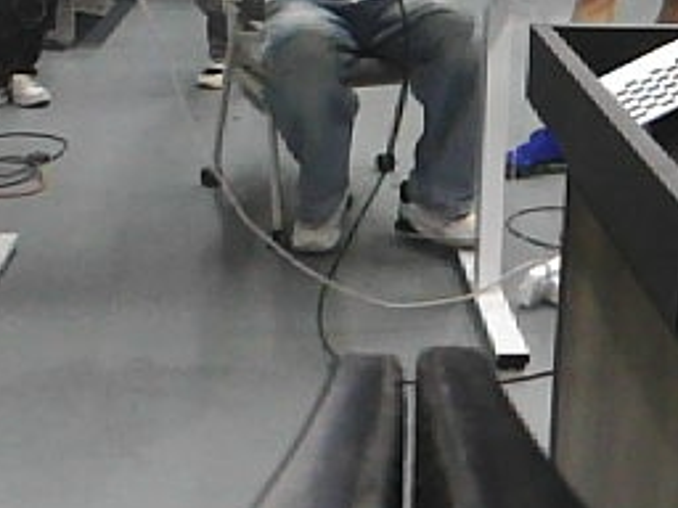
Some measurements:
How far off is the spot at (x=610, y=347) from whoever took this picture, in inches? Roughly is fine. I'd say 58 inches.
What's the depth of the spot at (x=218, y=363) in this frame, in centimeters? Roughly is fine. Somewhere near 251 centimeters.
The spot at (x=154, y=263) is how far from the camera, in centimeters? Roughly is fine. It's roughly 300 centimeters from the lens.
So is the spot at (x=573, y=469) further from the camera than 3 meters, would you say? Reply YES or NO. NO
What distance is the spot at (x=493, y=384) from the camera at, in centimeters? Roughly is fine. It's about 11 centimeters away.
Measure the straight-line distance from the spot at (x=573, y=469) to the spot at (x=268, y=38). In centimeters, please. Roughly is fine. Close to 153 centimeters.
